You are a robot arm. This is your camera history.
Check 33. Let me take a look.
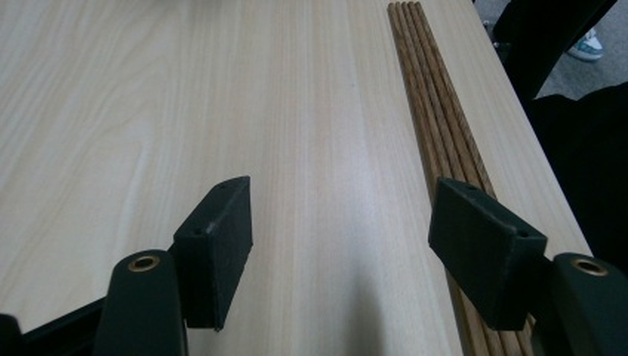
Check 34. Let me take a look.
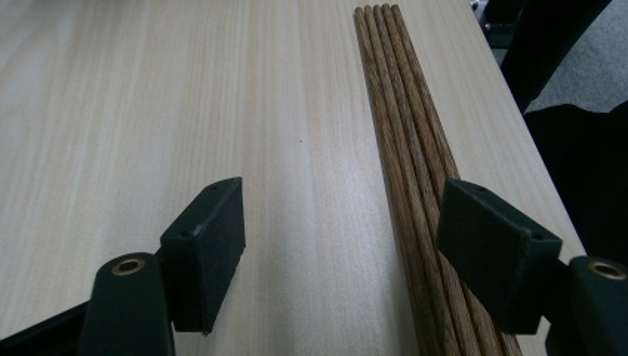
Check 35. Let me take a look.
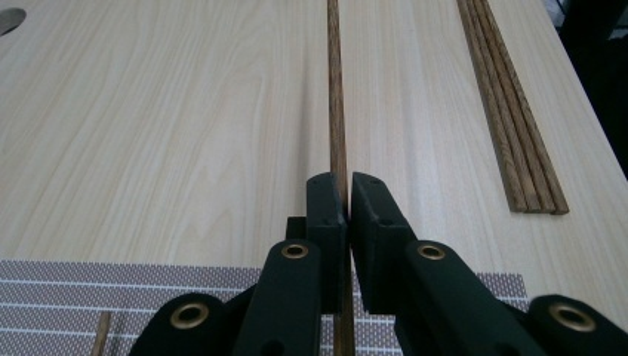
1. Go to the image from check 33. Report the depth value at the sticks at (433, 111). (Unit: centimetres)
approx. 19.2 cm
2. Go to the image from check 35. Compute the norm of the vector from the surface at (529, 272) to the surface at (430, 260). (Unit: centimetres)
approx. 13.5 cm
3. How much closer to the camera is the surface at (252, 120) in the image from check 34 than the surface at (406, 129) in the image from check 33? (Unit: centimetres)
4.4 cm
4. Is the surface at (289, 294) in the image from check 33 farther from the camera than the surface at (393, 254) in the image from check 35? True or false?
true
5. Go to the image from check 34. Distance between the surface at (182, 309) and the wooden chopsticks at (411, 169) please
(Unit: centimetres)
approx. 9.9 cm
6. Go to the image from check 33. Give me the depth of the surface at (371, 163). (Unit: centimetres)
approx. 17.5 cm
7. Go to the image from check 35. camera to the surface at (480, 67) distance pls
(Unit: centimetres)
approx. 22.9 cm
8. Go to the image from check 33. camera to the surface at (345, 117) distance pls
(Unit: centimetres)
approx. 19.1 cm
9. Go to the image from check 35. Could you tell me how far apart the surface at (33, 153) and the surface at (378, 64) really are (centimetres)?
approx. 27.0 cm
